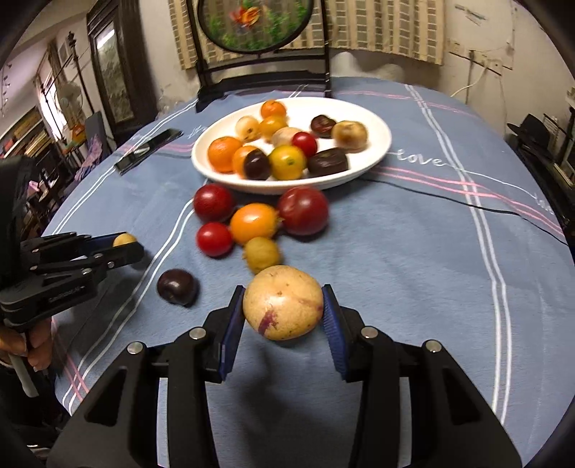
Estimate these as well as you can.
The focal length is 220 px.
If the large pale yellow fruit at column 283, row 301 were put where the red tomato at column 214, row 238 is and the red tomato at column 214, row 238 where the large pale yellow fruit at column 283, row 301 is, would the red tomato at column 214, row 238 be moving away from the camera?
No.
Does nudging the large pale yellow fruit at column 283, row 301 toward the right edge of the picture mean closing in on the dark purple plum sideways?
No.
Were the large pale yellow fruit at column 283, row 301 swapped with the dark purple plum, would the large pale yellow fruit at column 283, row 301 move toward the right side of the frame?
No.
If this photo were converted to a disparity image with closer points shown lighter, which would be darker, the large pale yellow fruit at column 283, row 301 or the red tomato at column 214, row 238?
The red tomato.
